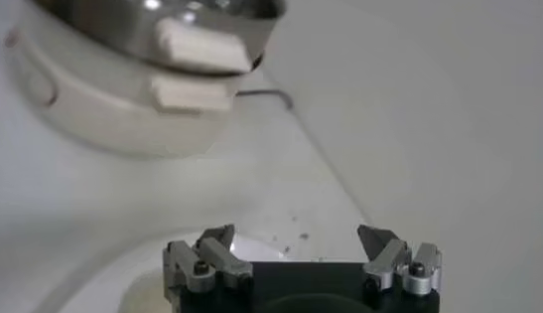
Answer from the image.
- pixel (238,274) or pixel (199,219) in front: Pixel (238,274).
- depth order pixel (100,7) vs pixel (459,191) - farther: Pixel (459,191).
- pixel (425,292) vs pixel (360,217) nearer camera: Pixel (425,292).
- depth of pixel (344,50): 58.2 cm.
